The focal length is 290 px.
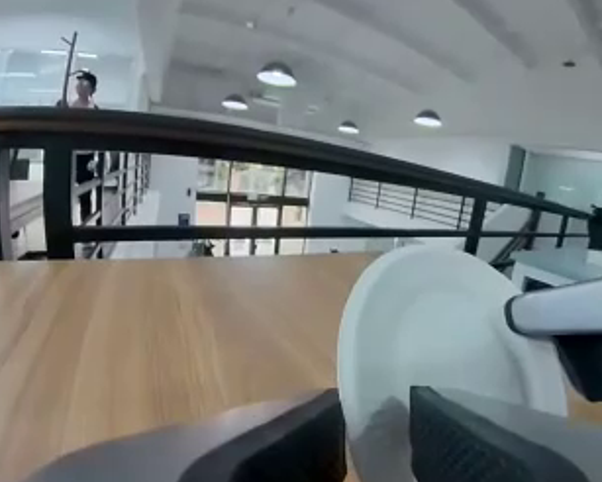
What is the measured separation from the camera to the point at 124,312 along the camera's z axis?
14.35 inches

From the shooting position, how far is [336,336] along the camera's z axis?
1.161ft

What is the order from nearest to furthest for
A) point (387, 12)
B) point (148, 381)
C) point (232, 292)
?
point (148, 381) → point (232, 292) → point (387, 12)

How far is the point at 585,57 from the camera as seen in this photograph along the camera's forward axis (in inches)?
117.86

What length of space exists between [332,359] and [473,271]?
189 millimetres

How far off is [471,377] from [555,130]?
638.0cm

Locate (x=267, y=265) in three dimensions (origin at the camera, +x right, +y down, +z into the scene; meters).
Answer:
(-0.065, 0.047, 0.590)

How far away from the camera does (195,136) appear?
2.043 ft

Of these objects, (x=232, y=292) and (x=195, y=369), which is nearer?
(x=195, y=369)

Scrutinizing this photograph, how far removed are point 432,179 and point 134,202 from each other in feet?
14.30

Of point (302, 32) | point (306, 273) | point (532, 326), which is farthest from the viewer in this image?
point (302, 32)

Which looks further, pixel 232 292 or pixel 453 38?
pixel 453 38

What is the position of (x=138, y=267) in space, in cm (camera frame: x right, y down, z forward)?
(-28.2, 4.4, 51.3)

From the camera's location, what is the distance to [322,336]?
1.150 ft

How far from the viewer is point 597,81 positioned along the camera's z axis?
3194 millimetres

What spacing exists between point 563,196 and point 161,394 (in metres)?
7.13

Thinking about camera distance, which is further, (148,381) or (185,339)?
(185,339)

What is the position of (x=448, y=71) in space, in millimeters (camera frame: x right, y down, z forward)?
(2849, -3588, 5116)

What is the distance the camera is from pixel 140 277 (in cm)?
47.6

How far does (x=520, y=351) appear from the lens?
0.15 metres

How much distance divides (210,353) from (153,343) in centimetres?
6.4

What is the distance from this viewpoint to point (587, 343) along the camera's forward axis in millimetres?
131

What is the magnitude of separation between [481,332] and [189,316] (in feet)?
1.09
